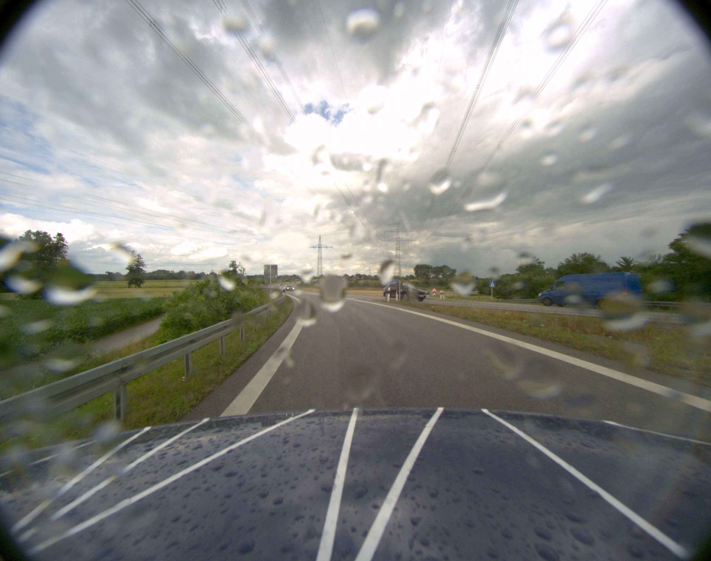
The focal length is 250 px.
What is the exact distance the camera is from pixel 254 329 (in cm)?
805

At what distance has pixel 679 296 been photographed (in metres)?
23.1

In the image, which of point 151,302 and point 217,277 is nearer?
point 217,277

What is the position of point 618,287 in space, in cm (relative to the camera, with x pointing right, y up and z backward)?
(1759, -27, -1680)

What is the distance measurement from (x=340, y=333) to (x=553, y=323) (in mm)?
8162

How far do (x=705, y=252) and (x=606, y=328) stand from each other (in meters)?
26.5

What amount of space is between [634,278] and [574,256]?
232 ft

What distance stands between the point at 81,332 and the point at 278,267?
2076 centimetres

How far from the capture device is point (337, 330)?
8283mm

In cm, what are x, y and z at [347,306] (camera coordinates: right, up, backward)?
(-63, -151, -1593)

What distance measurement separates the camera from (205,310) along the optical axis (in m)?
10.6

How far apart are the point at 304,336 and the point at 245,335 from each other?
6.31 feet

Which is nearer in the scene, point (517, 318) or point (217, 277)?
point (517, 318)

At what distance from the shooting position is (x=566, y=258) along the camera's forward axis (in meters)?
73.1

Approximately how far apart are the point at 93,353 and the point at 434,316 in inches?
706

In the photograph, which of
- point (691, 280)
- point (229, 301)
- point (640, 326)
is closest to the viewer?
point (640, 326)

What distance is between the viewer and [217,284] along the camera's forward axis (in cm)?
1218

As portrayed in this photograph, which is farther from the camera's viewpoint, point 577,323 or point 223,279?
point 223,279

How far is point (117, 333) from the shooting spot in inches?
1005

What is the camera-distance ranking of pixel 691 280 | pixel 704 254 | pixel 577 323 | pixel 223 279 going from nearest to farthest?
pixel 577 323 → pixel 223 279 → pixel 704 254 → pixel 691 280

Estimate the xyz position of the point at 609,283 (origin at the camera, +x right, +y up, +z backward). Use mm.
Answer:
(17443, 13, -17277)

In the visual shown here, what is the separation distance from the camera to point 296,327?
9266mm

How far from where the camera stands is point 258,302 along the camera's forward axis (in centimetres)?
2338
